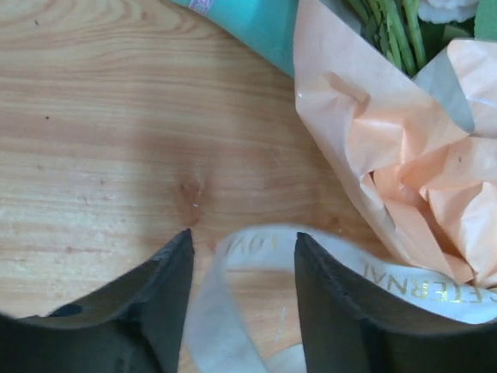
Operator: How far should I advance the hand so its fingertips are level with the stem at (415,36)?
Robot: 3.2 inches
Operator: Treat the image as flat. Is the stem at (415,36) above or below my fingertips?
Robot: above
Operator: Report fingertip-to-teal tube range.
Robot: 4.3 inches
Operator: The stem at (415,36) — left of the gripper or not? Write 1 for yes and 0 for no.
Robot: 0
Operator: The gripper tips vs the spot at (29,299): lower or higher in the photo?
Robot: higher
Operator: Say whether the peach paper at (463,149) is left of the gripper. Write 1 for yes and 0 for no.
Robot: 0
